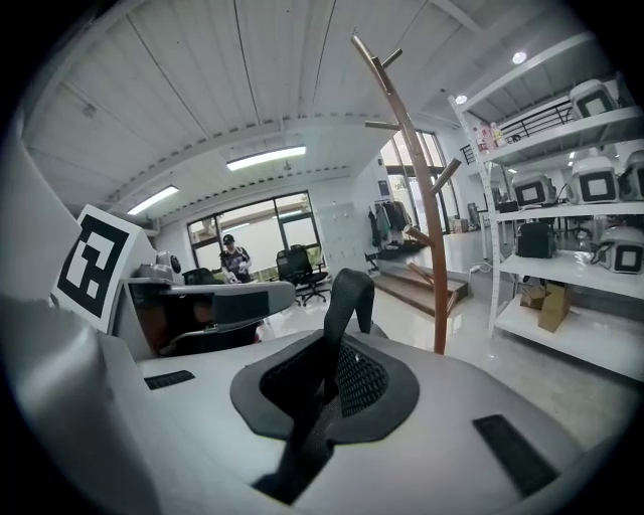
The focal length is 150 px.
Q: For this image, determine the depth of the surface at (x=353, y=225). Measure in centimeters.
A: 342.2 centimeters
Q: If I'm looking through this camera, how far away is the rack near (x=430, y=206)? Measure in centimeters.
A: 28.2 centimeters
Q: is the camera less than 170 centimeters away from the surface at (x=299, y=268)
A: no
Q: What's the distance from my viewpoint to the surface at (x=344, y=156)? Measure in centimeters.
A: 302.4 centimeters
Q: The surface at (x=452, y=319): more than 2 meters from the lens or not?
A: no
